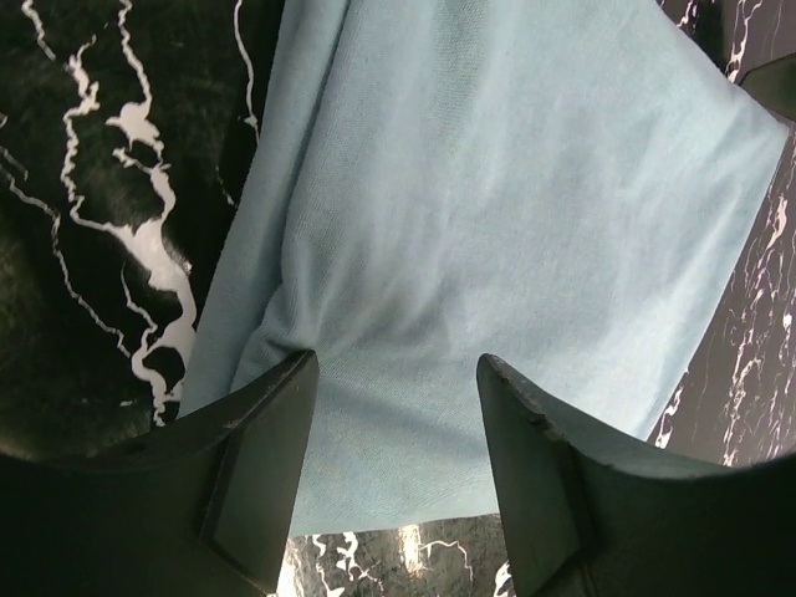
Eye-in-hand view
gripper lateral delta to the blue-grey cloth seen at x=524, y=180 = 4.8 cm right.
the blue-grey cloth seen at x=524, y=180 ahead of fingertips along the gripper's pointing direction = 6.9 cm.
